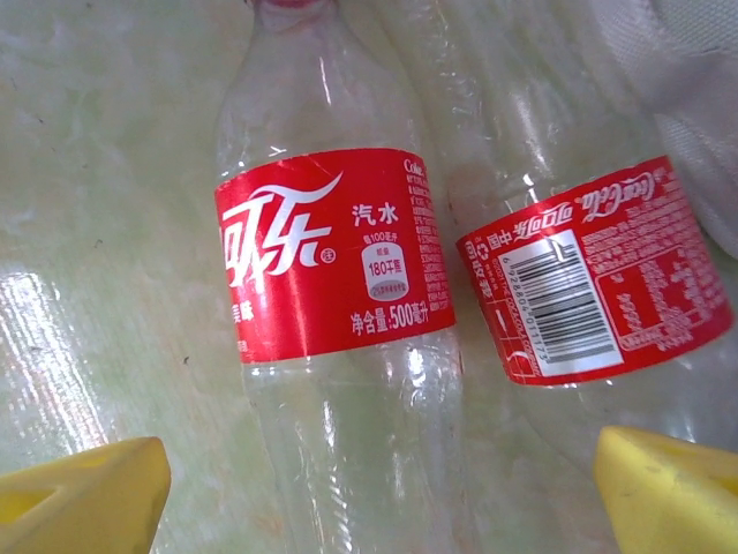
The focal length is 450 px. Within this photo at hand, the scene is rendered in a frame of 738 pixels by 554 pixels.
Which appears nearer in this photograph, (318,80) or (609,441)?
(609,441)

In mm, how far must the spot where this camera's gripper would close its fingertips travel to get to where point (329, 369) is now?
21

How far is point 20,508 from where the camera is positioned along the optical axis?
7.2cm

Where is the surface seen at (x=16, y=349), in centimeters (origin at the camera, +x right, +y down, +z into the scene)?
(-12.5, 2.5, 15.6)

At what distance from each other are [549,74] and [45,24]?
0.585 feet

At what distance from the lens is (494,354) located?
0.530 feet

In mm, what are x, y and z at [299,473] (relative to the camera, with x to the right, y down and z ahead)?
(-18, 47, 108)

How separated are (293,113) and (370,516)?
3.97 inches

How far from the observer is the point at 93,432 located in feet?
0.51

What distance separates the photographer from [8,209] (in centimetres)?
15.9

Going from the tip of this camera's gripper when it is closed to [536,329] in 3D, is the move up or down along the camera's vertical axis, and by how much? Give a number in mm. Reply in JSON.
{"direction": "up", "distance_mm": 23}

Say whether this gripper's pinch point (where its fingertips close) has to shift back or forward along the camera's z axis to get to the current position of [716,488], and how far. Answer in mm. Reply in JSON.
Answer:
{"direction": "back", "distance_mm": 28}

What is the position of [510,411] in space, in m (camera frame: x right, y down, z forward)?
(0.050, 0.048, 0.161)

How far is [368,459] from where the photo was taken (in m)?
0.11

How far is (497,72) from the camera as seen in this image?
122 millimetres

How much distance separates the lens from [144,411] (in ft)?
0.51

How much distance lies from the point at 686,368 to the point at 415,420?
0.06m

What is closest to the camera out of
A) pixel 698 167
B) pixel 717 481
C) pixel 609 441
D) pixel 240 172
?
pixel 717 481

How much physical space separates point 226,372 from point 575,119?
5.28 inches

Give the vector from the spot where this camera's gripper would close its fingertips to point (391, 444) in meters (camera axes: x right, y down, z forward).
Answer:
(0.003, 0.003, 0.012)

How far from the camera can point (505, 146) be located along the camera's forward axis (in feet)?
0.39

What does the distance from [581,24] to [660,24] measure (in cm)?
1.8

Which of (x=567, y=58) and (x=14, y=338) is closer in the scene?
(x=567, y=58)

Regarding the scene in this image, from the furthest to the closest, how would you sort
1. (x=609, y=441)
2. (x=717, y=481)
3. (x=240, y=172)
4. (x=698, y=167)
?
(x=698, y=167)
(x=240, y=172)
(x=609, y=441)
(x=717, y=481)

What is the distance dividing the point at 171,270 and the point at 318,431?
8.8cm

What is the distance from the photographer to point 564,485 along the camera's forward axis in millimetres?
160
